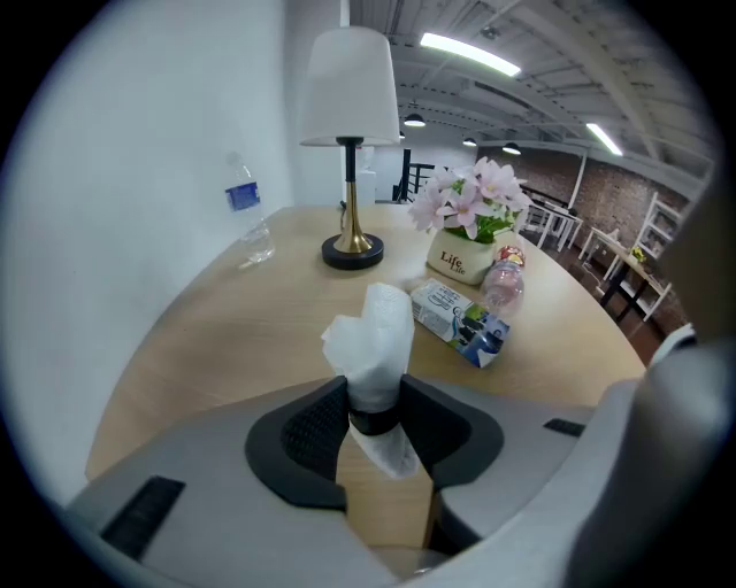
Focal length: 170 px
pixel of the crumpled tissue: (375, 331)
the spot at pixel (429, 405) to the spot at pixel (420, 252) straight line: 35.3 cm
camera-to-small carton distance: 17.6 cm
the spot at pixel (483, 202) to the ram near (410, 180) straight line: Not in view
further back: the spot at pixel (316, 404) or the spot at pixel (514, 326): The spot at pixel (514, 326)
